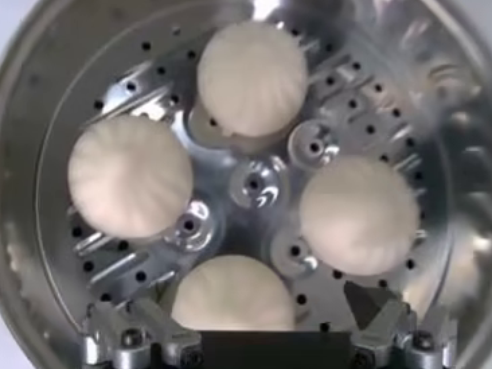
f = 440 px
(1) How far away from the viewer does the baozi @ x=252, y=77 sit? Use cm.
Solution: 28.1 centimeters
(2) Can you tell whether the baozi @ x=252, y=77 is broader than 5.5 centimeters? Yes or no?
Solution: Yes
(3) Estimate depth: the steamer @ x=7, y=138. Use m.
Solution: 0.239 meters
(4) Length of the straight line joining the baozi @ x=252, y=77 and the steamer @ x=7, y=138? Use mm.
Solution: 147 millimeters
